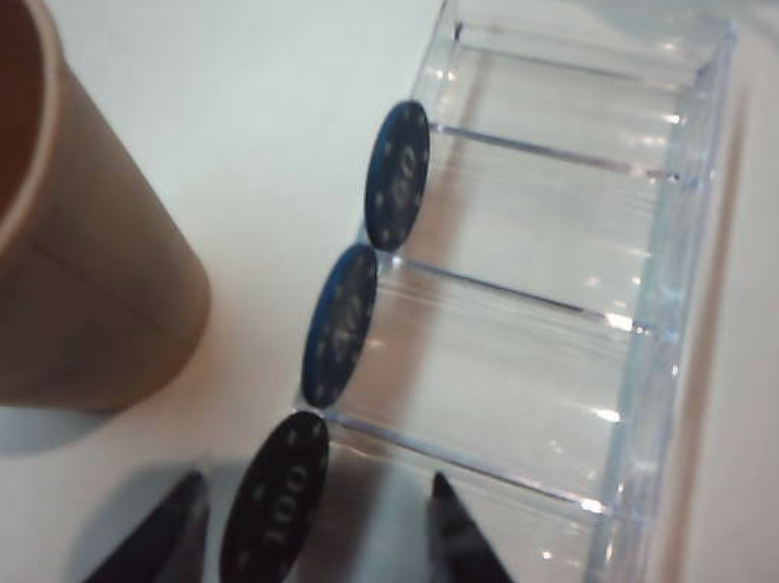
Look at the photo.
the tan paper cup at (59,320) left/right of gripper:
left
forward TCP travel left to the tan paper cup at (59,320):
2.6cm
